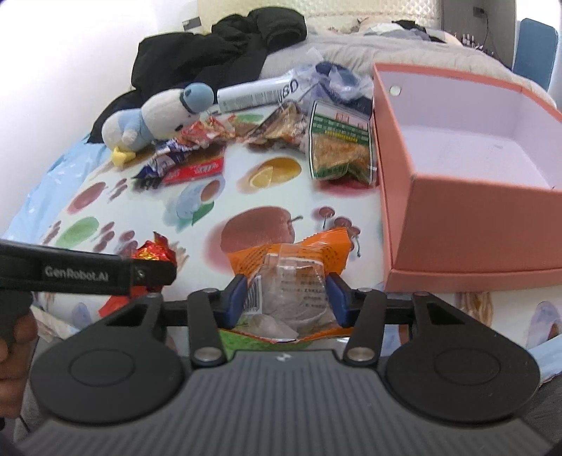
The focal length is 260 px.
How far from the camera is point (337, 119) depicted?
363mm

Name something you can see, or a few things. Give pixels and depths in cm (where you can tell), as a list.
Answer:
- flat red pack [197, 170]: 39.4 cm
- clear plastic bag [334, 79]
- blue-white wrapper [162, 165]: 39.0 cm
- brown crumpled wrapper [281, 126]: 38.8 cm
- orange-and-clear snack bag [293, 277]

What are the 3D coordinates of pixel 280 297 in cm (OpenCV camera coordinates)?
(-0.2, 4.0, 12.7)

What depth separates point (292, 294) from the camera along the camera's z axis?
0.13 metres

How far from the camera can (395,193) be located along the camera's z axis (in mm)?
183

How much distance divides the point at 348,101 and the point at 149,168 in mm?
342

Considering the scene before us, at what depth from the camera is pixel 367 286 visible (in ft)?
0.69

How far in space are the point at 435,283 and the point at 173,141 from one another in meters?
0.46

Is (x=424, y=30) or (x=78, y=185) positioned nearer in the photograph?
(x=78, y=185)

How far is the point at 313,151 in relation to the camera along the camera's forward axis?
1.107 feet

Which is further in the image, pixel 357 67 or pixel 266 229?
pixel 357 67

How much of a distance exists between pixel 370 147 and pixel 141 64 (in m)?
0.71

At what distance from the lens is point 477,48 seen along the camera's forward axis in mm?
1194

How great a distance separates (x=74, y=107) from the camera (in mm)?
1005

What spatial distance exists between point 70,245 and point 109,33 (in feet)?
5.65

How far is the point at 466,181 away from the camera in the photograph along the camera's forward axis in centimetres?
11.5

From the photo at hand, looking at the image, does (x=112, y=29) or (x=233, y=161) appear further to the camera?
(x=112, y=29)

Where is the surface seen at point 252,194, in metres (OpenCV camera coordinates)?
(-0.042, -0.029, 0.329)
